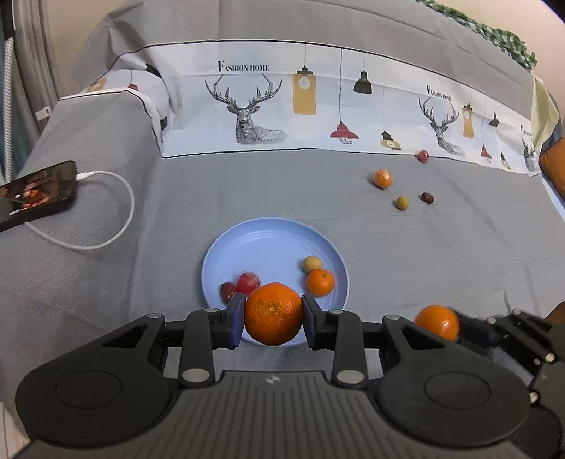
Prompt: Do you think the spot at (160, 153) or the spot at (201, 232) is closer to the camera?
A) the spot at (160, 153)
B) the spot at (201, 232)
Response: B

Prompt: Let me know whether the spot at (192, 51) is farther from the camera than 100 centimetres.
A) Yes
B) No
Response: B

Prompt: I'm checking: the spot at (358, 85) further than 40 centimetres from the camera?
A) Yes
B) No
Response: A

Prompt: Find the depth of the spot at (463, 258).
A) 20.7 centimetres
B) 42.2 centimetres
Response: B

